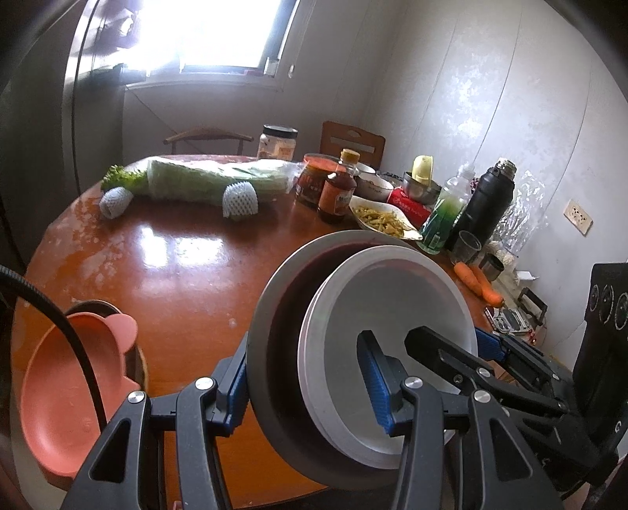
The distance between the camera and pixel column 360, row 96 comes out to 123.0 centimetres.
Of the two, pixel column 219, row 115 and pixel column 197, row 327, the one nearest the camera is pixel column 197, row 327.
Pixel column 128, row 299 has a depth from the camera of 23.4 centimetres.
Between pixel column 188, row 376 and pixel column 483, row 312, the one lying at greater depth is pixel column 483, row 312.
Pixel column 323, row 170 lies at roughly 47.1 centimetres from the camera.
The actual distance between pixel column 323, row 170 and pixel column 188, row 376 is close to 44.2 centimetres.
The straight-line distance between pixel column 197, row 327 and pixel column 128, row 299 is 10.3 centimetres.
